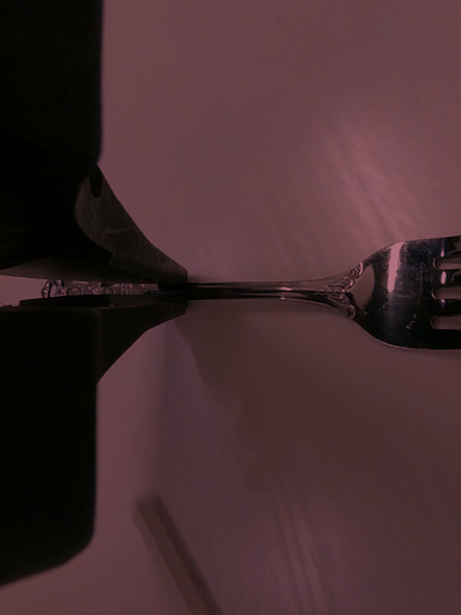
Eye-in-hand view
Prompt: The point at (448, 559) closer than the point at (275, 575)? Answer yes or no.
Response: Yes.

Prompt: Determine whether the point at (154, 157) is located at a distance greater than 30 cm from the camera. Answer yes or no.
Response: No.

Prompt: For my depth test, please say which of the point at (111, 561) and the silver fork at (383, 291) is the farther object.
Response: The point at (111, 561).

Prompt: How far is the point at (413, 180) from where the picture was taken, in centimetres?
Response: 10.7 cm.

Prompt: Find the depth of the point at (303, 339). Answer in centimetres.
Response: 11.8 cm.

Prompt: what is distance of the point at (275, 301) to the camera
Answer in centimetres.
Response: 12.5 cm.

